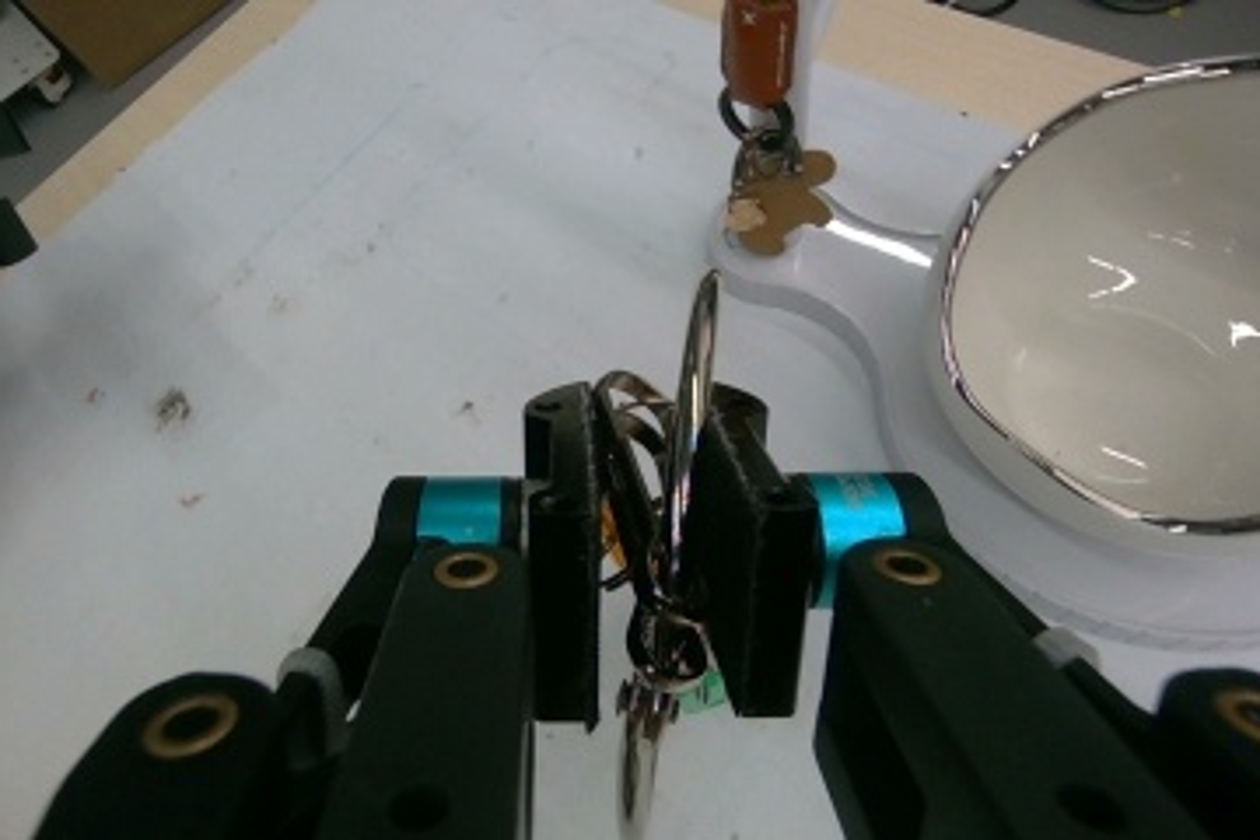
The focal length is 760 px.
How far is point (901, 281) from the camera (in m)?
0.297
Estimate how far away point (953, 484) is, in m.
0.261
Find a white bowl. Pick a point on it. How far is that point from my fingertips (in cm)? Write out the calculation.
Where the fingertips would meet: at (619, 463), depth ≈ 11.2 cm
White bowl: at (1149, 330), depth ≈ 26.0 cm
Ahead = object depth − fingertip depth = 26.0 − 11.2 = 14.8 cm
Right of the fingertips ≈ 19.4 cm
Down from the fingertips ≈ -3.7 cm
Distance = √(ahead² + right² + down²) = √(14.8² + 19.4² + (-3.7)²) = 24.7 cm
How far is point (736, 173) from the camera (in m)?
0.267
